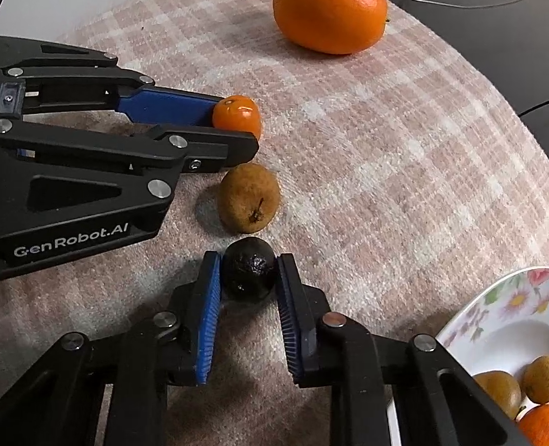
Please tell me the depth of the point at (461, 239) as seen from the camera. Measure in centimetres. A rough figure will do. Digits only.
14

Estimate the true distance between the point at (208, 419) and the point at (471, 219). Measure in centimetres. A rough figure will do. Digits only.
16

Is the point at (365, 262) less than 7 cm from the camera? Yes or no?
no

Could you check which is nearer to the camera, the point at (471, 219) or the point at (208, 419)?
point at (208, 419)

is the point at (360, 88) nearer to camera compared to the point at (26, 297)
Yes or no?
no

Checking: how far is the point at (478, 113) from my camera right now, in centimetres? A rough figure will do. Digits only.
17

